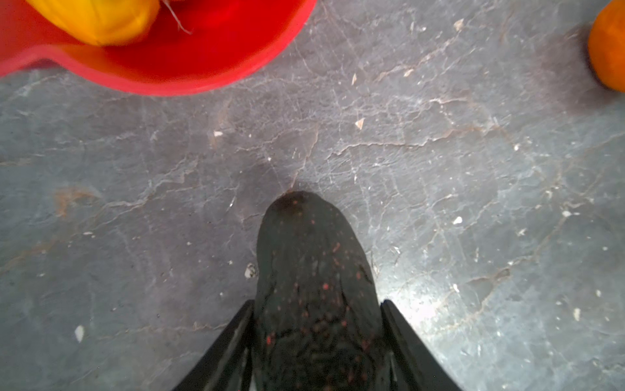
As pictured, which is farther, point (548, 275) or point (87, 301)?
point (548, 275)

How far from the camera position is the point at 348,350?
6.3 centimetres

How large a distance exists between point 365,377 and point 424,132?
115 mm

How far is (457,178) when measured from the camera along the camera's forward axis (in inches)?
5.00

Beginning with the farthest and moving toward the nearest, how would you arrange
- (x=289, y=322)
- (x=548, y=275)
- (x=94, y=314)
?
(x=548, y=275), (x=94, y=314), (x=289, y=322)

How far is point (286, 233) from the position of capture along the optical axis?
0.254ft

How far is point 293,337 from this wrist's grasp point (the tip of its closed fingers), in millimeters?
31

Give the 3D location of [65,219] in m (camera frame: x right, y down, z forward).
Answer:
(-0.120, 0.014, 0.104)

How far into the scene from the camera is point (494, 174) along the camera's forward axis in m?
0.13

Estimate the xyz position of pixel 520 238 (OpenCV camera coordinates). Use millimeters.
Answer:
(120, 27, 128)

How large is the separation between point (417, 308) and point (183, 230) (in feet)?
0.42

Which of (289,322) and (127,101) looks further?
(127,101)

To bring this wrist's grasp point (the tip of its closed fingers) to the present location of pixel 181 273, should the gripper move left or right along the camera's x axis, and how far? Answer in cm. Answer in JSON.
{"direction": "left", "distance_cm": 6.6}

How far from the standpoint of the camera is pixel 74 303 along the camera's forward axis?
0.10m

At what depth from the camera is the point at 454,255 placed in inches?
4.85

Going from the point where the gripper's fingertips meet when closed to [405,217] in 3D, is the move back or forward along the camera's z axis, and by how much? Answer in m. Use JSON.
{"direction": "forward", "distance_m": 0.028}

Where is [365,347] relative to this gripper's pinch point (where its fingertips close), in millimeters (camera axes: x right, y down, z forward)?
(15, -6, -28)

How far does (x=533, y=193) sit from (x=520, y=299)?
5.9 cm

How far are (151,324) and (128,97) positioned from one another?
0.11 m

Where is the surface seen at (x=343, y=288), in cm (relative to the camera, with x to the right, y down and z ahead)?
(0.9, 3.0, 7.0)

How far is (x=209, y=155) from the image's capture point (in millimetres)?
114

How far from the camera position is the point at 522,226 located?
0.13 m

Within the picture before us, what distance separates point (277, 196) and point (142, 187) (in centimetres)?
6.7

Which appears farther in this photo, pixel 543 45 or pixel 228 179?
pixel 543 45

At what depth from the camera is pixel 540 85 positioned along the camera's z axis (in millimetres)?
138

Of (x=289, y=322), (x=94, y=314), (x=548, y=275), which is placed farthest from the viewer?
(x=548, y=275)

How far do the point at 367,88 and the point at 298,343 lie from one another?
11.9cm
